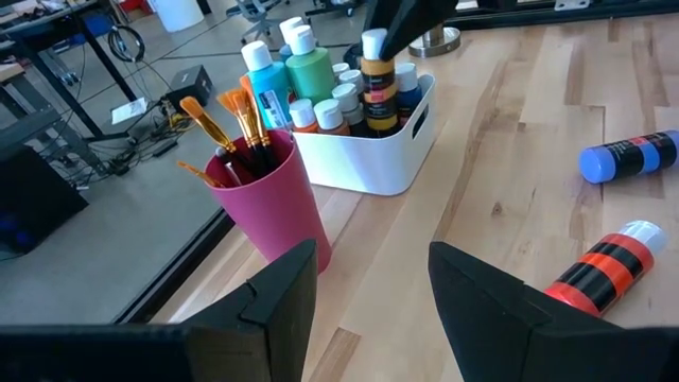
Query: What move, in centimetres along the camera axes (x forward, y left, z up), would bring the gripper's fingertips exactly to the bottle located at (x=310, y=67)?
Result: 23.1, 4.2, 14.5
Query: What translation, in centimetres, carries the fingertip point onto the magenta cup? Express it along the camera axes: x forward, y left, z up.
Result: 14.6, 6.4, 1.0
